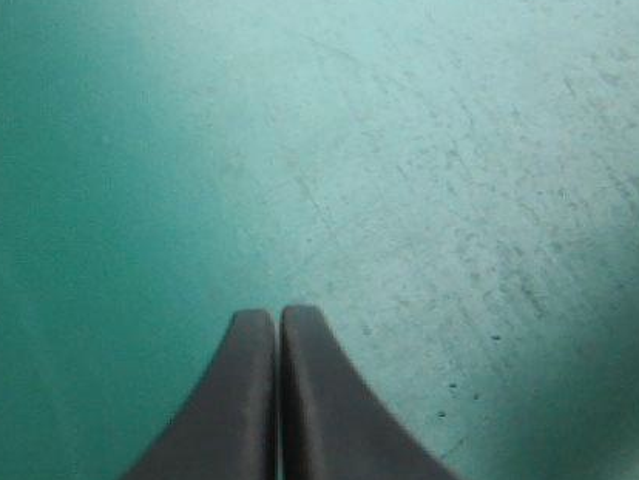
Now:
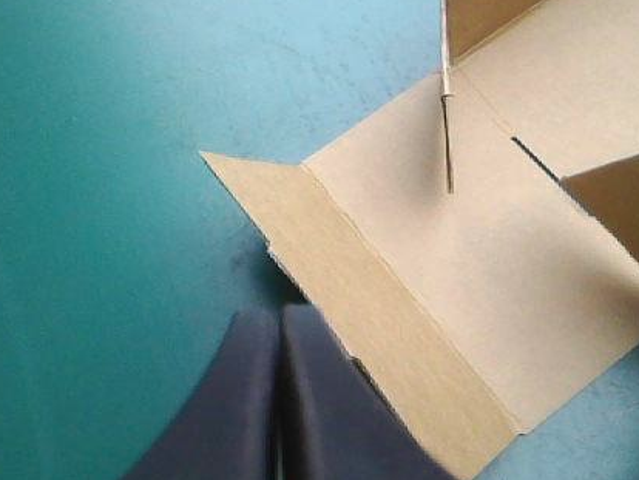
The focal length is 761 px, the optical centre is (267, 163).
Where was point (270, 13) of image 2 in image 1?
[320, 12]
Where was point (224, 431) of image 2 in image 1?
on the gripper
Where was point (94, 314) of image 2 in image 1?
[134, 371]
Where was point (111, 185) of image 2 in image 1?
[147, 218]
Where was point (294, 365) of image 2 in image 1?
on the gripper
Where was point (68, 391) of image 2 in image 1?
[107, 465]
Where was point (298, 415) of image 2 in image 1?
on the gripper
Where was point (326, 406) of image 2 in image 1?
on the gripper
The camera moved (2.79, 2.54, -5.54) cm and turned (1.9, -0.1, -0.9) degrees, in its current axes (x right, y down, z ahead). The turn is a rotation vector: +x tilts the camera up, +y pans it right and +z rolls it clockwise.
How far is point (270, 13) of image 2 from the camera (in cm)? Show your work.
Same point in image 1: (320, 12)
Lens distortion: small
Corrected for the turn = (320, 12) rotated by (-1.9, 0.1, 0.9) degrees = (323, 39)
Disparity in x = 323 - 270 = 53 px
Pixels from centre = 323 - 267 = 56 px
Depth = (focal length * move right - pixels from centre * move ahead) / disparity = (761 * 2.79 - 56 * (-5.54)) / 53 = (2123.19 - (-310.24)) / 53 = 2433.43 / 53 = 45.9 cm
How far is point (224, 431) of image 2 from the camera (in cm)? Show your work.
Same point in image 1: it moves with the camera, so can't triangulate
Depth by eye ~ 8.2 cm
